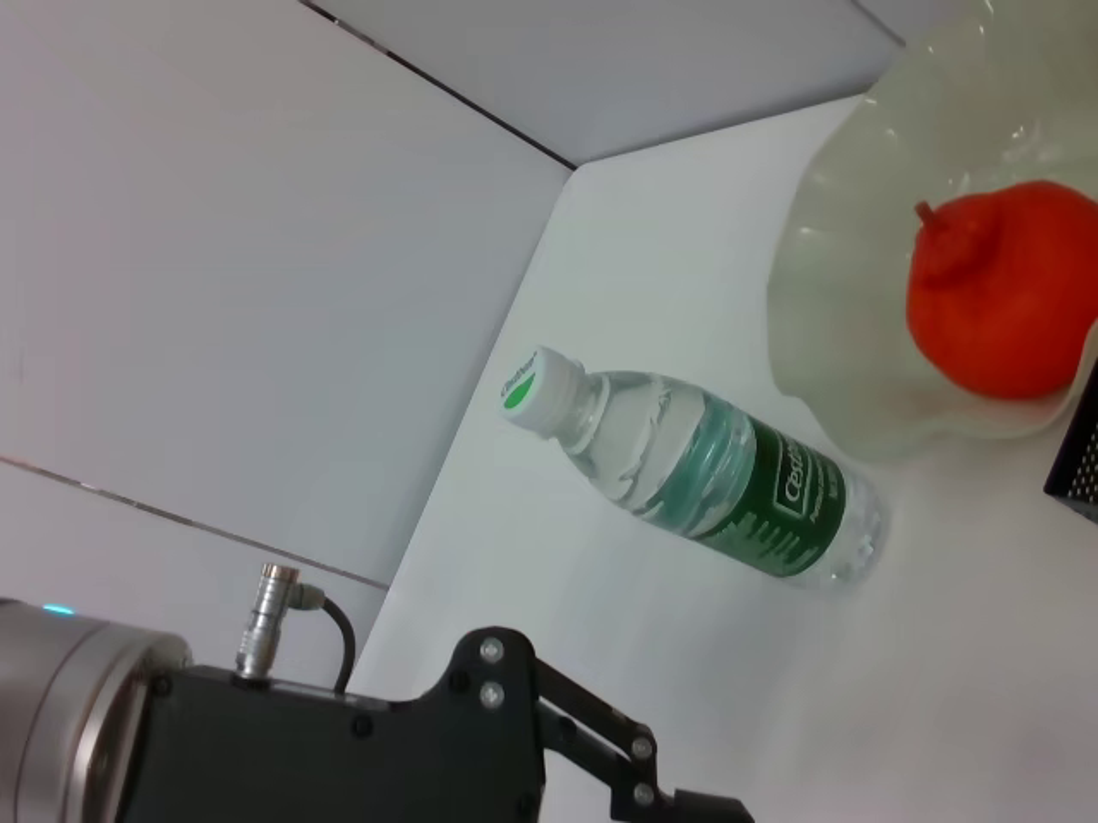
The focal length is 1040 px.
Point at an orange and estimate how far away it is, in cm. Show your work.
Pixel: (1001, 295)
Edges: (1001, 189), (1001, 398)
Span in pixels = 398 - 189 = 209 px
Real span ≈ 7.8 cm
Depth = focal length · real span / span in pixels = 1040 · 7.8 / 209 = 38.8 cm
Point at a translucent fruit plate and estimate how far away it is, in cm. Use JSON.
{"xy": [841, 328], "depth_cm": 47.9}
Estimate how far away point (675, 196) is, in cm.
73.6
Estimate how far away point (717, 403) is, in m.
0.42
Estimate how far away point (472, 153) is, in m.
0.87
